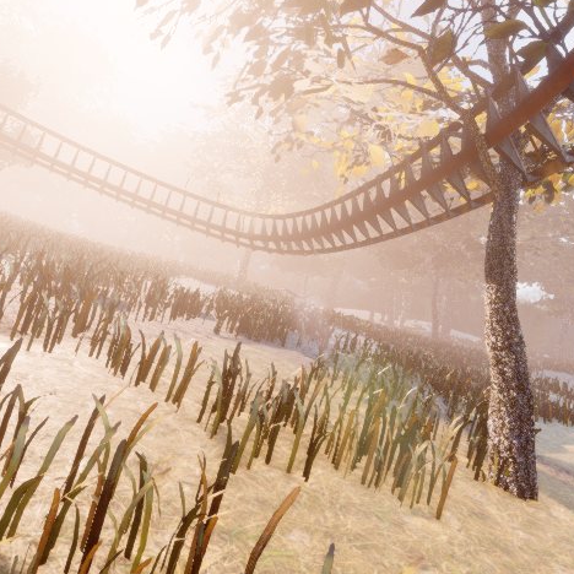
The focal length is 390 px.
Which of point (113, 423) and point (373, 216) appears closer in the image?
point (113, 423)

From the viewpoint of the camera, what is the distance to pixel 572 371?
48.7 metres

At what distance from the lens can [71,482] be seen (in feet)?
11.8

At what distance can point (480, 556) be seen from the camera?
5.15 metres

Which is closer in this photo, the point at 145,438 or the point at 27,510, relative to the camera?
the point at 27,510

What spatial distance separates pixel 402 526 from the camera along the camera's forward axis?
5236mm

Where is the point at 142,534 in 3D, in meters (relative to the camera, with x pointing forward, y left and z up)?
(3.05, 1.09, -1.84)

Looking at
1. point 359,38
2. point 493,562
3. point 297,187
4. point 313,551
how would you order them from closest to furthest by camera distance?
1. point 313,551
2. point 493,562
3. point 359,38
4. point 297,187

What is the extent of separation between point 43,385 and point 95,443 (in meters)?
1.62

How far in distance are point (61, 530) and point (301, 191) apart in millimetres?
38215

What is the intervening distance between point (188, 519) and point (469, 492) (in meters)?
5.77

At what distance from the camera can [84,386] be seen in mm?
6077

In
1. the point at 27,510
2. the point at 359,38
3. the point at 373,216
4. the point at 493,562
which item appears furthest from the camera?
the point at 373,216

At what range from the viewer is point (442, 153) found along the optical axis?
1004 cm

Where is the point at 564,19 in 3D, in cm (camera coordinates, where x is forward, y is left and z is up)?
(692, -501, 486)

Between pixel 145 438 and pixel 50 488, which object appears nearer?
pixel 50 488

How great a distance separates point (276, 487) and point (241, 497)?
2.05 ft

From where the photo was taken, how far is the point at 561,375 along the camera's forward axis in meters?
45.4

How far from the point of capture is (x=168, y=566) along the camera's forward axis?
323 centimetres

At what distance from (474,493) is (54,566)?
6565 mm

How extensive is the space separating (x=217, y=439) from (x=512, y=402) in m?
5.78

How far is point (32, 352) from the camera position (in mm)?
6687

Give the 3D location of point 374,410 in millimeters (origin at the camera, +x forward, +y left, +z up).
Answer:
(6457, -1381, -1929)
